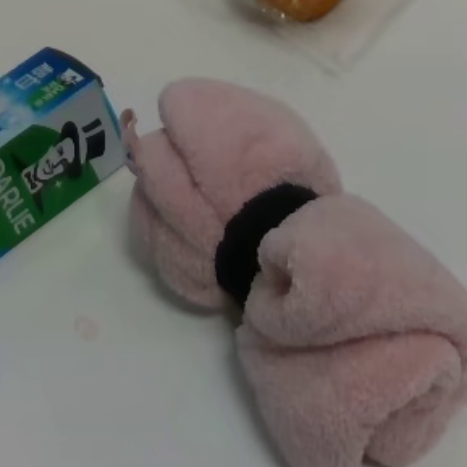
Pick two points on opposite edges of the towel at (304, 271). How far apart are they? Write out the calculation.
Real size ≈ 18.3 cm
Edge pixels: (174, 82), (427, 449)
Size in the image = sqrt((427 - 174)^2 + (449 - 82)^2) = 446 px
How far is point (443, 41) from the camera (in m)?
0.568
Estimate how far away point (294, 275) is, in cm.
34.5
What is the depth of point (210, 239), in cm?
39.5
